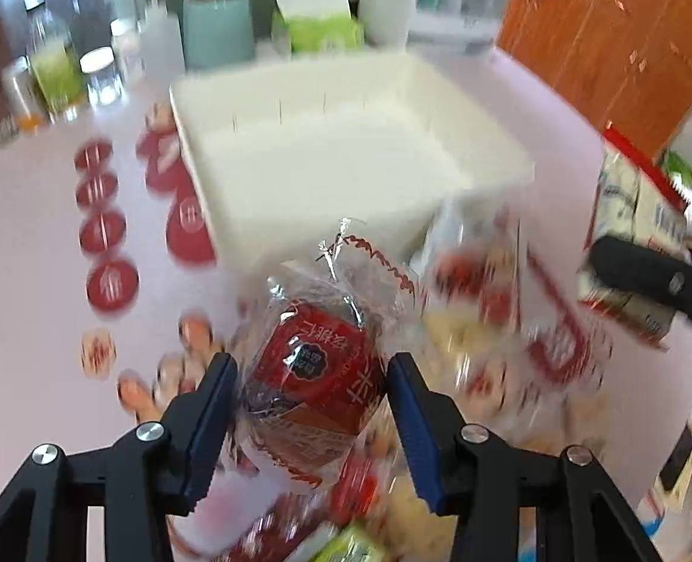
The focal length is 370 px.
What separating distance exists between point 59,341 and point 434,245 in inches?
13.17

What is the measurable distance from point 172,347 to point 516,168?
371 mm

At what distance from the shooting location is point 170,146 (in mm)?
382

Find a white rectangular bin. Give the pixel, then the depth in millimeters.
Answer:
(340, 151), 411 millimeters

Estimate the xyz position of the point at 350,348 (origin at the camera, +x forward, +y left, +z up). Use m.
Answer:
(0.113, -0.002, -0.021)

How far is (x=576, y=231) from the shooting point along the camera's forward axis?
42.1 centimetres

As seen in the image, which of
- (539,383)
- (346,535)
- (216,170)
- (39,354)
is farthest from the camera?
(216,170)

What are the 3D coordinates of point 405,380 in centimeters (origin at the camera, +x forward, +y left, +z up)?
(10.5, -1.8, -2.9)

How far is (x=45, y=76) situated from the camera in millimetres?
316

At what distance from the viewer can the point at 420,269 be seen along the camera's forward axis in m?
0.286

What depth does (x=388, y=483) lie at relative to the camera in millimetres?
210

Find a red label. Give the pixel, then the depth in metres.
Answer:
[315, 367], 0.107 metres

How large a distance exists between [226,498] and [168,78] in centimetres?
53.8

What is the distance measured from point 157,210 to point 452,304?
0.959 ft

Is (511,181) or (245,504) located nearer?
(245,504)

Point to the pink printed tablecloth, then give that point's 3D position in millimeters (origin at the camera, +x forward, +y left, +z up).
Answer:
(8,283), at (264, 347, -6)

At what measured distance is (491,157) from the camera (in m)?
0.374

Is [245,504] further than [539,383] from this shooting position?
No

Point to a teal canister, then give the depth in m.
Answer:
[216,24], 0.403 m

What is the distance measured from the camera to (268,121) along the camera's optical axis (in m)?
0.414

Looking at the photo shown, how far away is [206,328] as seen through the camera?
0.944ft
